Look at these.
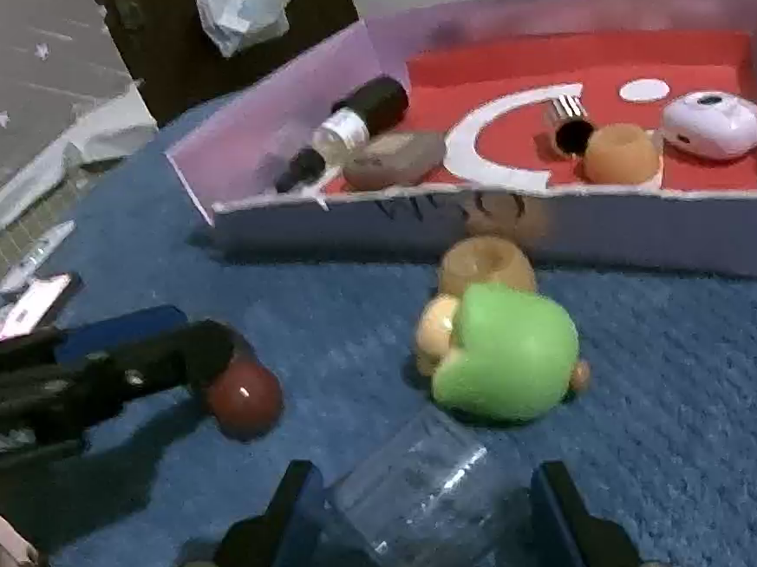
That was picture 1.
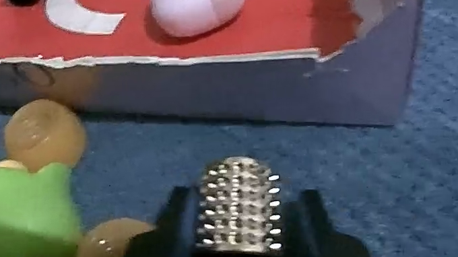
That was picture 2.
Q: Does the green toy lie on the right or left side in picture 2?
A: Left.
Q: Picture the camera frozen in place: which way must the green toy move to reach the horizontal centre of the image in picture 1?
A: Left.
